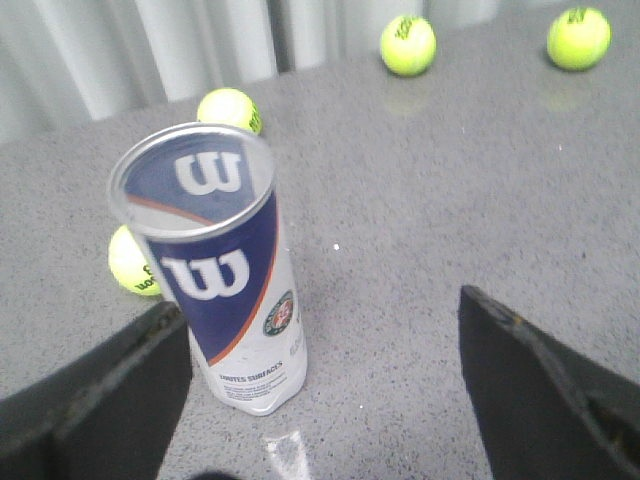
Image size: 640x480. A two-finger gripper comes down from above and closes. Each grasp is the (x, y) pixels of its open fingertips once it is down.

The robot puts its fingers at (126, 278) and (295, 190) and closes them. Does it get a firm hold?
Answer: Yes

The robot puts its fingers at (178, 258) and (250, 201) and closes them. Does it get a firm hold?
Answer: No

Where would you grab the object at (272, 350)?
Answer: [[118, 257], [295, 200]]

